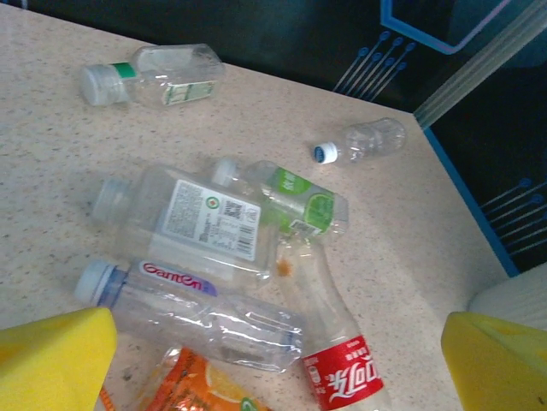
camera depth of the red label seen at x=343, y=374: 27.7 centimeters
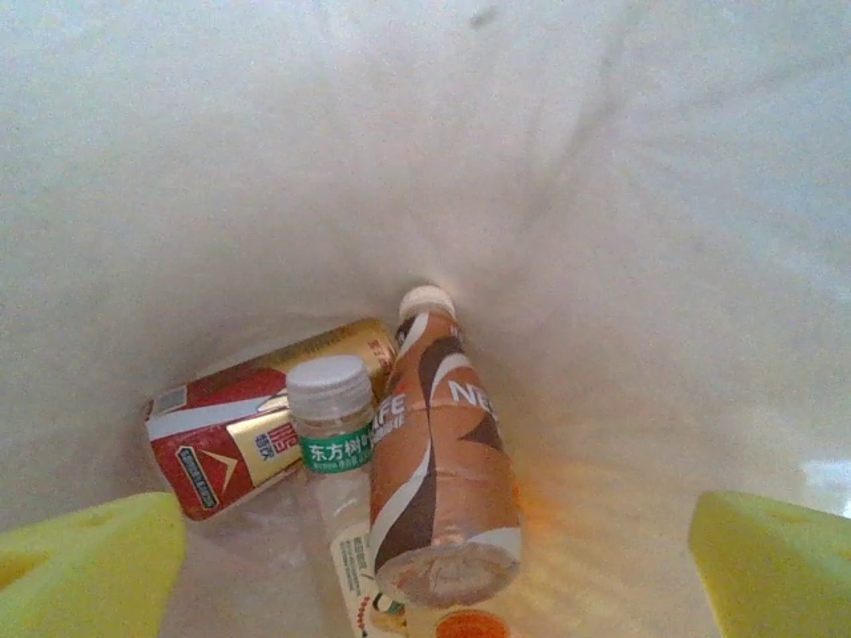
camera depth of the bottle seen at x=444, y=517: 19.0 centimeters
